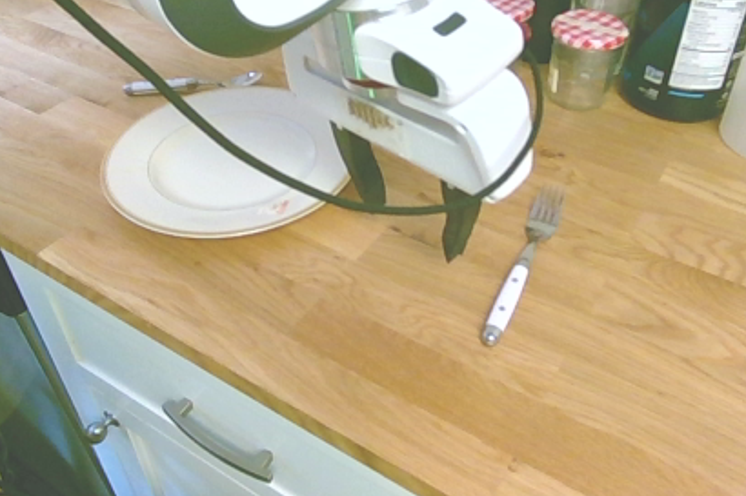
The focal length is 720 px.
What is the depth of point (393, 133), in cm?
46.9
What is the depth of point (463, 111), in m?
0.391
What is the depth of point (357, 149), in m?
0.534
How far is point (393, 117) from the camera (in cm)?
45.8
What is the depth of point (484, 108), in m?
0.394
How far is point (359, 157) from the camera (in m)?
0.539
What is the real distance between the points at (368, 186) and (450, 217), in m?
0.093
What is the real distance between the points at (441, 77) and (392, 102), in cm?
8.2
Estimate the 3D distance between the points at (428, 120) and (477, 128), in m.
0.051
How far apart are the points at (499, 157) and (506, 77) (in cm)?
4.6
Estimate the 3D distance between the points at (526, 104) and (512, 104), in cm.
1.3
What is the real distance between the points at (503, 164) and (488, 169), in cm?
1.0
